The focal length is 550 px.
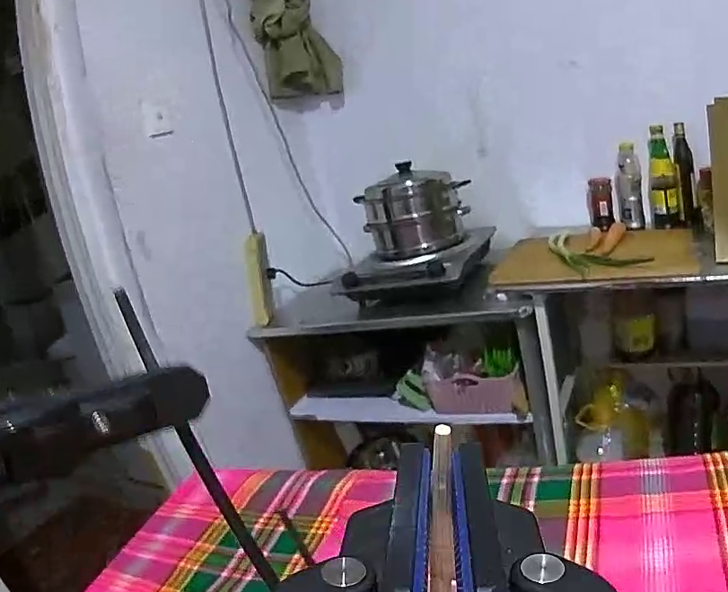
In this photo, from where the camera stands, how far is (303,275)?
1.614m

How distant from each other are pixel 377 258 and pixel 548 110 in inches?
23.70

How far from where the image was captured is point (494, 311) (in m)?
1.093

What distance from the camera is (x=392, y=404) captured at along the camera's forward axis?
139.7 centimetres

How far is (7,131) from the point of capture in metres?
2.487

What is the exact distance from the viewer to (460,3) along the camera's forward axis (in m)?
1.367

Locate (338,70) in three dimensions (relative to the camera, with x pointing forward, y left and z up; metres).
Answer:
(1.575, 0.089, 0.679)

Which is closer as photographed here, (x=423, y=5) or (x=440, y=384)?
(x=440, y=384)

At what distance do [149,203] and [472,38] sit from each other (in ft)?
3.093

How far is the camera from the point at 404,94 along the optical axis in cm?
153.7

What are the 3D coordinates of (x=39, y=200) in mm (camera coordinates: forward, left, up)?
(2587, 1762, 523)

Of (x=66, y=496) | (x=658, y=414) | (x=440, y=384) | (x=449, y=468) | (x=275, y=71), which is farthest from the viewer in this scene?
(x=66, y=496)

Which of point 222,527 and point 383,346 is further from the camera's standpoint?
point 383,346

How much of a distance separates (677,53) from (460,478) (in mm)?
1440

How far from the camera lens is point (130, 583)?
534mm

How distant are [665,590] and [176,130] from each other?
4.309 feet

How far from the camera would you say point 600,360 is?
1.368 metres

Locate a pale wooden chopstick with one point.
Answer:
(441, 529)
